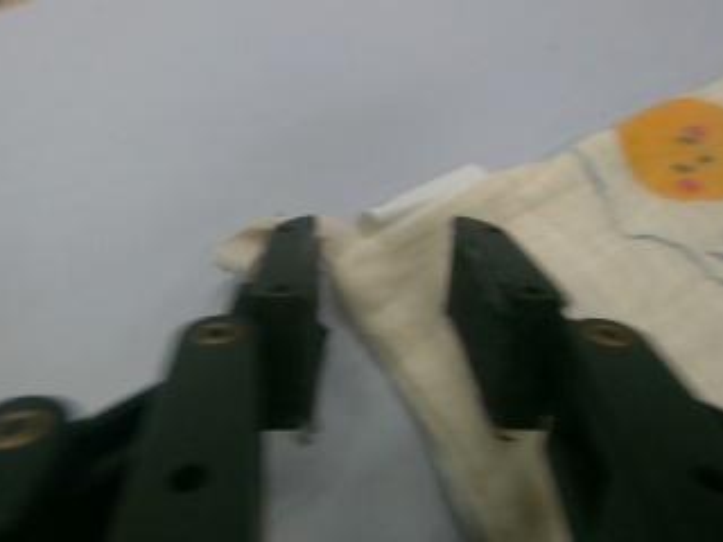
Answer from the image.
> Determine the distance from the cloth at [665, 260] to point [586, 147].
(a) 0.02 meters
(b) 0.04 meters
(b)
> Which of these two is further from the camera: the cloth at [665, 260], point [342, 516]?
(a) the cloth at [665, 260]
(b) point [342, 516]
(a)
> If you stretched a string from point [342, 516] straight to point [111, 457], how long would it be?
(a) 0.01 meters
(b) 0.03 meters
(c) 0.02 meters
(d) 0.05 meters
(d)
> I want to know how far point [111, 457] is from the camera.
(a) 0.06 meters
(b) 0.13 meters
(a)
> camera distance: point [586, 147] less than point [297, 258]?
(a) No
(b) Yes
(a)
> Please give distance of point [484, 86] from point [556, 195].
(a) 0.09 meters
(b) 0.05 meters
(b)
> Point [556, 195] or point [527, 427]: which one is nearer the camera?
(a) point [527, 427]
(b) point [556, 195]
(a)
